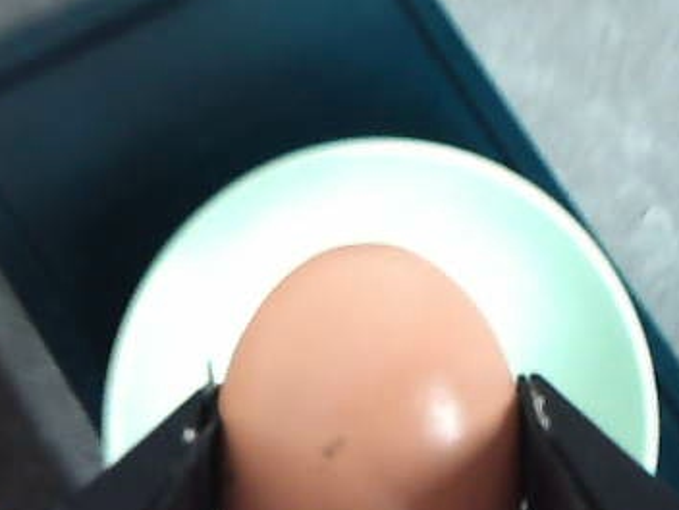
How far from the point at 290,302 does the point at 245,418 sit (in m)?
0.01

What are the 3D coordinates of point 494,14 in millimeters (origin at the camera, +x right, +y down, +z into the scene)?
(55, -86, 306)

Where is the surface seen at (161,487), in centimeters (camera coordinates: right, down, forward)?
(-1.9, 2.5, 9.8)

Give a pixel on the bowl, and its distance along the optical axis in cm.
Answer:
(575,304), 24.6 cm

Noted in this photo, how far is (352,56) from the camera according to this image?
0.29m

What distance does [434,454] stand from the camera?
106mm

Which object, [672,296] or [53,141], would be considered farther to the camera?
[672,296]

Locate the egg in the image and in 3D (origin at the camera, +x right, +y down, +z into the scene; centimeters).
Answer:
[371, 445], at (0.4, 2.2, 10.5)

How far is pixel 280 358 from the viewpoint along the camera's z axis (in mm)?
110

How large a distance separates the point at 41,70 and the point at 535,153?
0.534ft

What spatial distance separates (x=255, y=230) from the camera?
23.8cm

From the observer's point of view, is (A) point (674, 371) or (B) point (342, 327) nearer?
(B) point (342, 327)

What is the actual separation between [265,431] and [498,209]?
0.497 feet

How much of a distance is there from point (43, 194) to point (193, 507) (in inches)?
7.45

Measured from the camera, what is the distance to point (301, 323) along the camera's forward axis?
0.363 feet

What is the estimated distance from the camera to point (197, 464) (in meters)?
0.11

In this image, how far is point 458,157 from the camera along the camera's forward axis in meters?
0.24

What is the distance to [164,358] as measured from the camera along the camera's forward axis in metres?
0.23

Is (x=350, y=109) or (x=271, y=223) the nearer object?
(x=271, y=223)
